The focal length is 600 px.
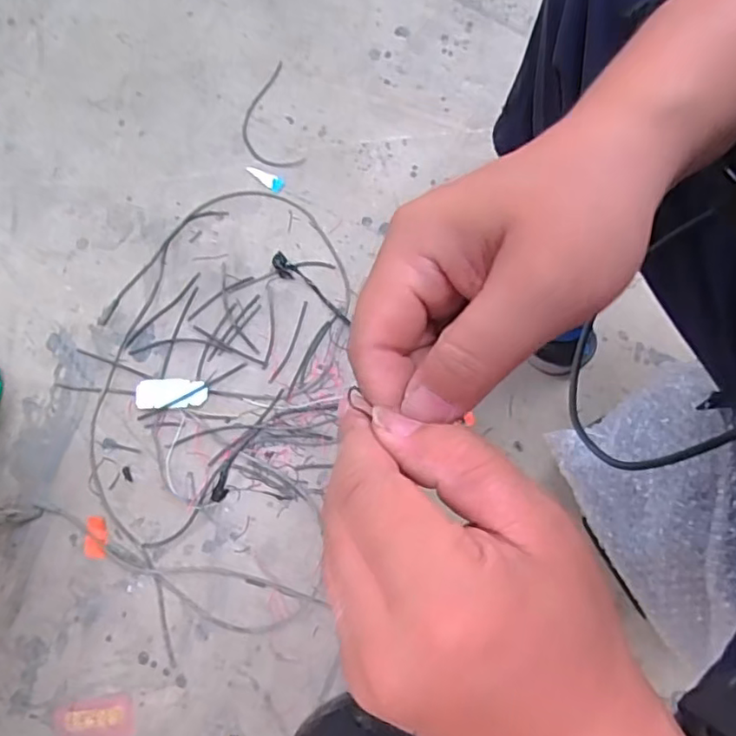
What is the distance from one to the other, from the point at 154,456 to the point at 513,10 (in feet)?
2.643

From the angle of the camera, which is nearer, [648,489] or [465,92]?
[648,489]

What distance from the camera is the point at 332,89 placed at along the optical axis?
0.865 meters

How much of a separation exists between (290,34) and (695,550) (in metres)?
0.849

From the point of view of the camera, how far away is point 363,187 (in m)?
0.833

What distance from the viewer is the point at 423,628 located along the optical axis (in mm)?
143

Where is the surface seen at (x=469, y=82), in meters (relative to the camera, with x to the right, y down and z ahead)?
(0.146, -0.410, 0.862)

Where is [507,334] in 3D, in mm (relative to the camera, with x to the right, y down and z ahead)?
(40, -10, 174)

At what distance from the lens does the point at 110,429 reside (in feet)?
2.544

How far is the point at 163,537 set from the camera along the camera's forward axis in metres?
0.742

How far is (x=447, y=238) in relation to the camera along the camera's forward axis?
180 mm

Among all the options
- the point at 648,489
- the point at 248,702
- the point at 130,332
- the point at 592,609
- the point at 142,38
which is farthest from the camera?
the point at 142,38

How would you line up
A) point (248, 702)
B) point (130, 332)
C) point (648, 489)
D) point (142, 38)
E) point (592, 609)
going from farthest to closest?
point (142, 38) → point (130, 332) → point (248, 702) → point (648, 489) → point (592, 609)

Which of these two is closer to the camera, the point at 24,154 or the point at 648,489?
the point at 648,489

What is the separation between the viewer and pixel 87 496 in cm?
75.9

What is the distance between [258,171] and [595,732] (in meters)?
0.805

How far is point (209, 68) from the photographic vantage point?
0.884 m

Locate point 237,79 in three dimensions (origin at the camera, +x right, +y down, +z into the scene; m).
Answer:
(-0.189, -0.418, 0.872)

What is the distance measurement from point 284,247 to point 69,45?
471mm

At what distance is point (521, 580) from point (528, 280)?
0.081 meters

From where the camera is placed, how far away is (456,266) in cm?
18.6

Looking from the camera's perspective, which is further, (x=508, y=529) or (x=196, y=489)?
(x=196, y=489)

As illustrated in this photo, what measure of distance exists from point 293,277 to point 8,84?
0.535 meters
